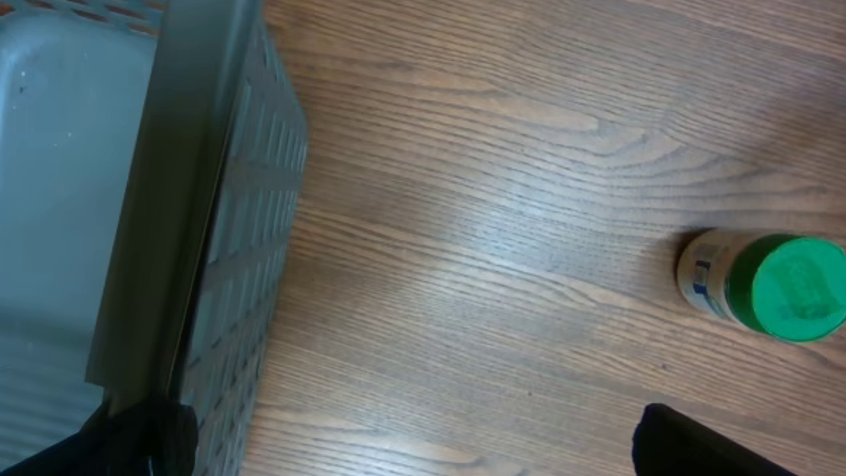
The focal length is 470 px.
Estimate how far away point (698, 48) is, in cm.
35.3
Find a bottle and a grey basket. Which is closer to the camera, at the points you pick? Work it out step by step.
Bottle: pixel (775, 281), depth ≈ 28.5 cm
Grey basket: pixel (201, 205), depth ≈ 10.7 cm
Depths: 10.7 < 28.5
Closer to the camera: grey basket
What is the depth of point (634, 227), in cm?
36.9
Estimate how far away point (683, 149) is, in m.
0.362
